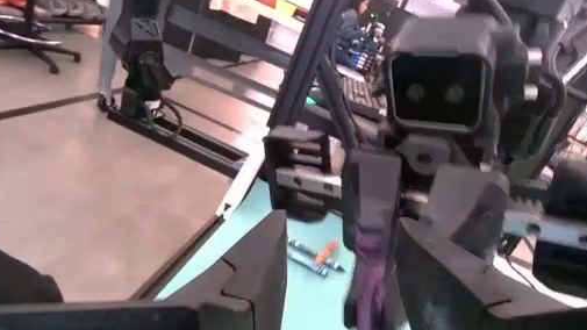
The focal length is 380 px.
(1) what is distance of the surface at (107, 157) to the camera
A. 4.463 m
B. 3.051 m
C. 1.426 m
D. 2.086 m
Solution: D.
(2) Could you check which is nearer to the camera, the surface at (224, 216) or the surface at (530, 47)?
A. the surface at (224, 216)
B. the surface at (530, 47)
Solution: B.
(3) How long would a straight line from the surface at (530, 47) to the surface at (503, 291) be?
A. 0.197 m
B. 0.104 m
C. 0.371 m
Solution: A.
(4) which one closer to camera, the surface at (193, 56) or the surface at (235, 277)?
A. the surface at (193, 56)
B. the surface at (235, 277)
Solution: B.
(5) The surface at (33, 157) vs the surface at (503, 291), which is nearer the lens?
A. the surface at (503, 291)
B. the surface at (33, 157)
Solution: A.
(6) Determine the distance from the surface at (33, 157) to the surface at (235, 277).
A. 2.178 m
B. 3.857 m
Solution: A.
